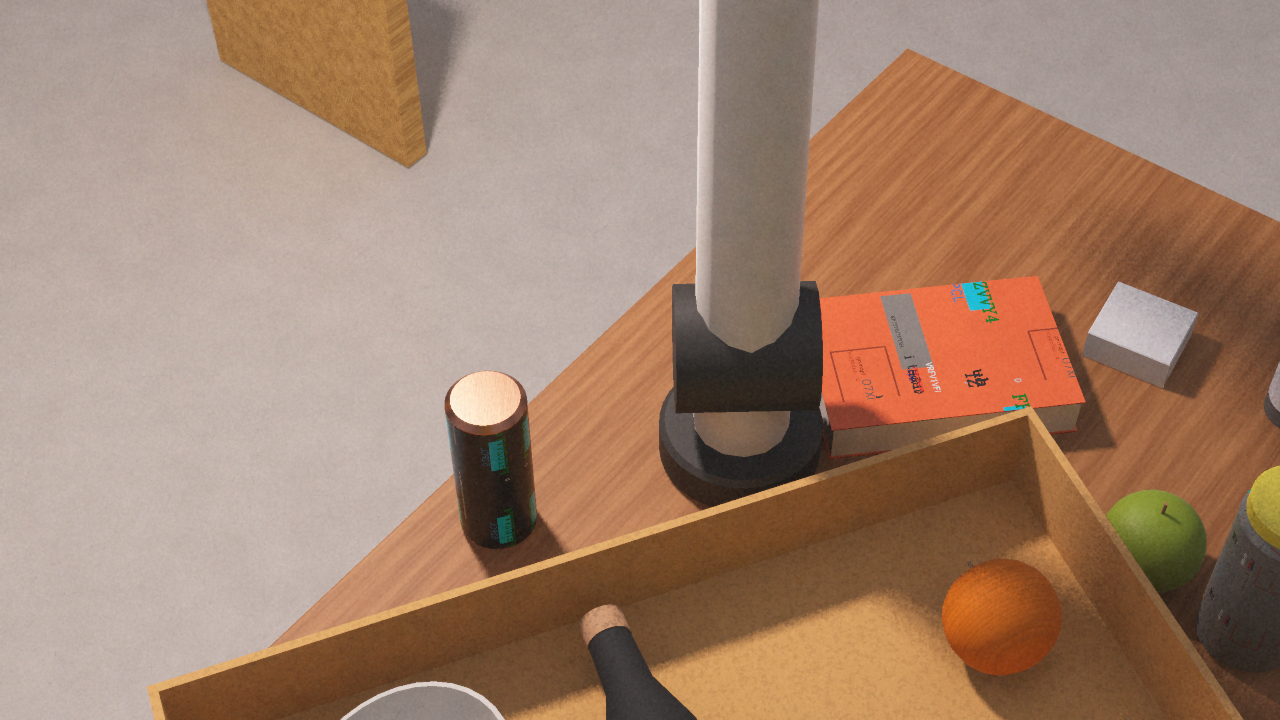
Q1. In the actual world, the box located at 1140,334 is how far from the can located at 491,458, in m?
A1. 0.50 meters

Q2. In the actual world, the surface at 987,714 is how far from the surface at 716,674, in m?
A2. 0.17 meters

Q3. In the actual world, the surface at 812,243 is how far from the book located at 940,363, in m?
A3. 0.18 meters

Q4. In the actual world, the surface at 587,182 is how far from the surface at 354,12, in m?
A4. 0.38 meters

Q5. In the actual world, the surface at 631,719 is how far from the surface at 854,157, in m?
A5. 0.59 meters

Q6. Need depth of the box located at 1140,334 from the camera. Give it in m.
A6. 1.33 meters

Q7. From the camera's viewpoint, is the can located at 491,458 closer in than the surface at 854,157?
A7. Yep

